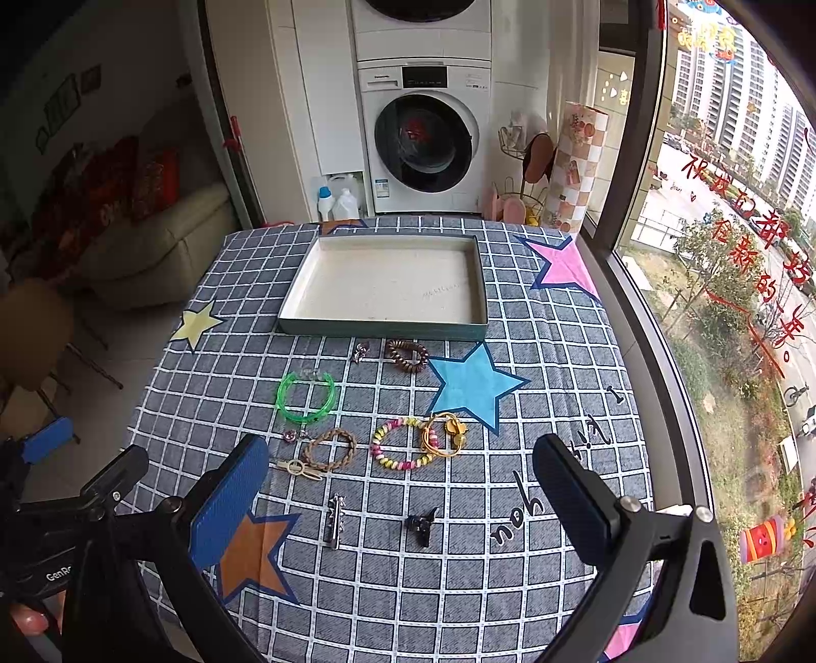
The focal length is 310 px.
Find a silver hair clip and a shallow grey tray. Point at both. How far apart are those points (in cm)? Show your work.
Silver hair clip: pixel (334, 520), depth ≈ 28.7 cm
Shallow grey tray: pixel (380, 328), depth ≈ 41.7 cm
Difference in the image plane ≈ 21.1 cm
Depth difference = 41.7 - 28.7 = 13.0 cm
Straight-line distance = √(difference in the image plane² + depth difference²) = √(21.1² + 13.0²) = 24.8 cm
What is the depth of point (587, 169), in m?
0.84
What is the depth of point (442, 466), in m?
0.33
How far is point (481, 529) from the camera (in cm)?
27.9
